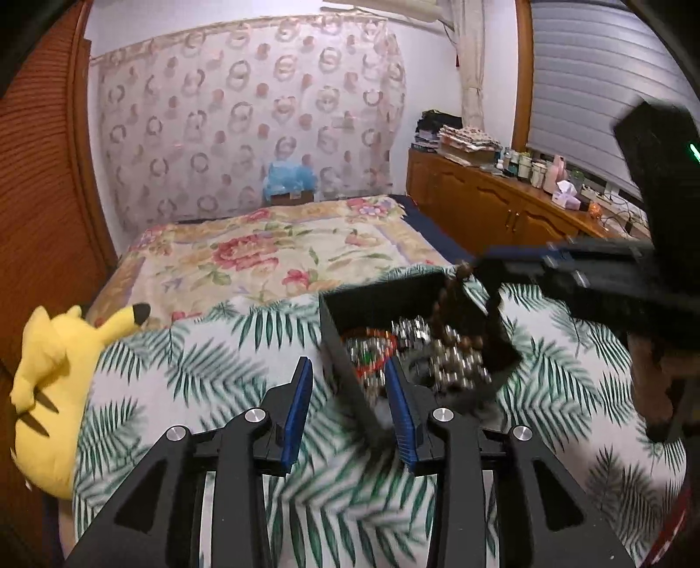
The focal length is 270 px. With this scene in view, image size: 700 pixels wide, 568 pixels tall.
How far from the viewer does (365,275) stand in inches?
33.62

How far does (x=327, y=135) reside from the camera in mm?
1712

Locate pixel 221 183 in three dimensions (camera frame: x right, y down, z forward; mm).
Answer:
(-926, -821, 1657)

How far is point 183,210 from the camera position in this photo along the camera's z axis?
1.650 m

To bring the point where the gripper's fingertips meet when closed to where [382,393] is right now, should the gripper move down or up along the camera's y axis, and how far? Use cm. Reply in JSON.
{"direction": "down", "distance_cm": 4.3}

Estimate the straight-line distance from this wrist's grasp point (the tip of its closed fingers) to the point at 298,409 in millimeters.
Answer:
49

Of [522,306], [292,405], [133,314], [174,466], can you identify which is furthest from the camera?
[133,314]

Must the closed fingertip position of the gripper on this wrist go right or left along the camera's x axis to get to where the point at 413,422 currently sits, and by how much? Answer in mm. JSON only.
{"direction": "right", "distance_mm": 20}

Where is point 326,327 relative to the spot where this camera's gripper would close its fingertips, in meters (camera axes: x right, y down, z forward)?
(-0.019, -0.010, 0.092)

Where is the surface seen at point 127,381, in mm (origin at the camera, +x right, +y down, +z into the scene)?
(-231, 87, 197)

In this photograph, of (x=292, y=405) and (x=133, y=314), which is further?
(x=133, y=314)

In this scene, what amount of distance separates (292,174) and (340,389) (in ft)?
6.161

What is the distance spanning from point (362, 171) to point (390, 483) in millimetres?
2096

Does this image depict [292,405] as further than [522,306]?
No

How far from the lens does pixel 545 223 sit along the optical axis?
40.31 inches

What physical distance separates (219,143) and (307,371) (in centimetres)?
197.0

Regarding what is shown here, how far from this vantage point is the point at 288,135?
5.377 ft

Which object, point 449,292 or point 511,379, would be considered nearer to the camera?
point 449,292

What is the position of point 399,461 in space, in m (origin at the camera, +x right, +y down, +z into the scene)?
(0.036, 0.121, 0.170)

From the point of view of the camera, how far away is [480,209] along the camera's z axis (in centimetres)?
143.4

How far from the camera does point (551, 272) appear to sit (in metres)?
0.105

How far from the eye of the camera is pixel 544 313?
298mm

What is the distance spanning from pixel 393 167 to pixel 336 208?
1.058m

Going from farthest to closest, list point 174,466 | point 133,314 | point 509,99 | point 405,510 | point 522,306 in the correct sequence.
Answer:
point 509,99 → point 133,314 → point 522,306 → point 405,510 → point 174,466

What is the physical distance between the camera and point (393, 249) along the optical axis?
39.56 inches

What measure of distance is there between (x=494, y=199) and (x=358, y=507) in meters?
1.592

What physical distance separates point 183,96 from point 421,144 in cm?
183.0
